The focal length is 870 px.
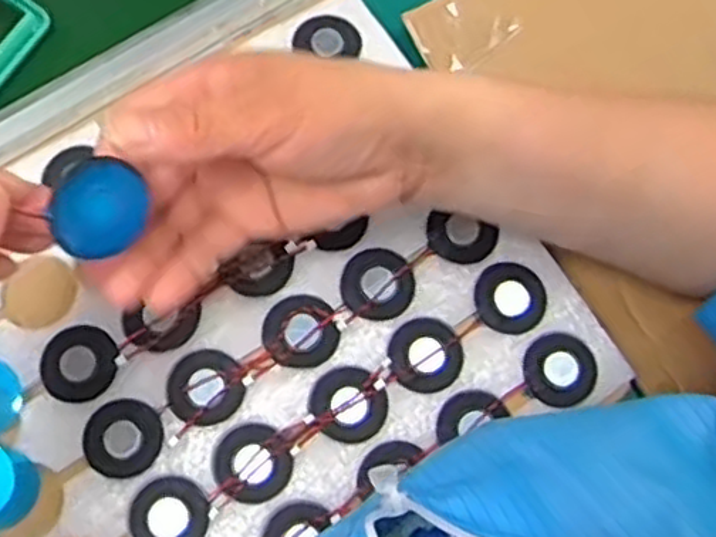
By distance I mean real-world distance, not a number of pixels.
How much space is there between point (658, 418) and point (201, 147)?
0.198 m

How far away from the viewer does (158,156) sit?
29.3cm

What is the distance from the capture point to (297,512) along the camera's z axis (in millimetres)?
376

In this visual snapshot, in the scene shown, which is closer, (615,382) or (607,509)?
(607,509)

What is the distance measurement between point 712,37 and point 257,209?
1.112 ft

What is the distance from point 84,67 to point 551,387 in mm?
312

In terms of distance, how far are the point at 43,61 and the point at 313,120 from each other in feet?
0.874

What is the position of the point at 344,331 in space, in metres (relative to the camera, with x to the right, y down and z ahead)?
(-0.006, 0.029, 0.398)

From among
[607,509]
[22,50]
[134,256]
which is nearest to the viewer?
[607,509]

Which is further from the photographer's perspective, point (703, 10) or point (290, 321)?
point (703, 10)

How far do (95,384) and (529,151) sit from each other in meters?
0.214

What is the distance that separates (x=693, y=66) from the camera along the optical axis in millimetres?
540

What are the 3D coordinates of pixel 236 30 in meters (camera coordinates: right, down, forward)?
(-0.069, -0.134, 0.492)

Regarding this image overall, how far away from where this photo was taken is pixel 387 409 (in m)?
0.388

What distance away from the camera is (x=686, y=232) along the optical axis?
0.372 m

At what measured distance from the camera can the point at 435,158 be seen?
334mm

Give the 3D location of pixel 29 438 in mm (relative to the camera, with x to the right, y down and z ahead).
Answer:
(-143, 74, 382)

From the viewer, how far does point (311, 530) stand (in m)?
0.375

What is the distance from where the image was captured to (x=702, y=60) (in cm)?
53.9

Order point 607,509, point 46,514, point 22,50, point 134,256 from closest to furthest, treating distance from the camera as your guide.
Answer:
point 607,509 → point 134,256 → point 46,514 → point 22,50

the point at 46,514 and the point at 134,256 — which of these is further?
the point at 46,514

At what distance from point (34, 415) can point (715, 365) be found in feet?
1.063

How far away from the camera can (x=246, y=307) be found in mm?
400
